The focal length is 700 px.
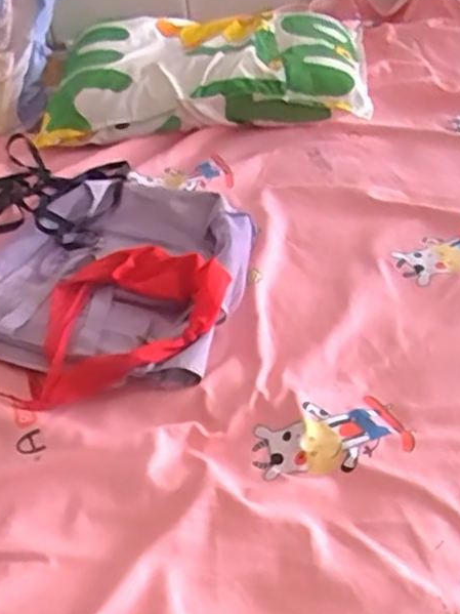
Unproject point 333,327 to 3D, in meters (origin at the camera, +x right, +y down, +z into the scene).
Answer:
(0.131, 0.027, 0.895)

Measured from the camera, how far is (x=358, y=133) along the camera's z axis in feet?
3.940

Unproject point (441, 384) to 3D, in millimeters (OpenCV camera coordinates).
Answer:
(245, 91, 813)

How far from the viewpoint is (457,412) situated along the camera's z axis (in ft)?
2.543

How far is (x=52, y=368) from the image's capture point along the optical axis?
2.774ft

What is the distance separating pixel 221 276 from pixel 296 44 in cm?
54.2

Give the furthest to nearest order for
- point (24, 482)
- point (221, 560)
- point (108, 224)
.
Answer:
point (108, 224)
point (24, 482)
point (221, 560)

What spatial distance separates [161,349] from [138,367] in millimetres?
36

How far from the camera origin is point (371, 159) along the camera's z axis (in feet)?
3.898

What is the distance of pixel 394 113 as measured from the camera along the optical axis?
124.2 centimetres

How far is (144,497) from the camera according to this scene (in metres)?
0.725

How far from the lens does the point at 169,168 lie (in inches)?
46.69

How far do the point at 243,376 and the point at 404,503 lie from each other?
0.248 meters

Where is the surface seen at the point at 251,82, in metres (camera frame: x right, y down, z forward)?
(0.034, -0.359, 1.183)

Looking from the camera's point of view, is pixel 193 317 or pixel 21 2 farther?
pixel 21 2

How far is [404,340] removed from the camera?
0.865 meters

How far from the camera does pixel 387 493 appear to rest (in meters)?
0.705

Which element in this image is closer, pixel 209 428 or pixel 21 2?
pixel 209 428

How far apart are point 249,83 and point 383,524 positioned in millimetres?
773

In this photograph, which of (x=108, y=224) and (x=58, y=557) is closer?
(x=58, y=557)

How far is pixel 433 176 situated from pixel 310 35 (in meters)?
0.335

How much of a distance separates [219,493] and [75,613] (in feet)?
0.596

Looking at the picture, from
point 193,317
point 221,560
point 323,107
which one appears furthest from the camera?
point 323,107
